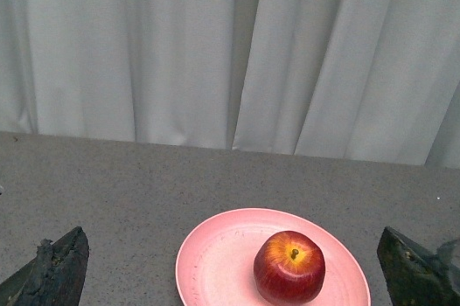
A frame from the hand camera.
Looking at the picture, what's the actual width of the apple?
8 centimeters
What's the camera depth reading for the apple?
37 centimeters
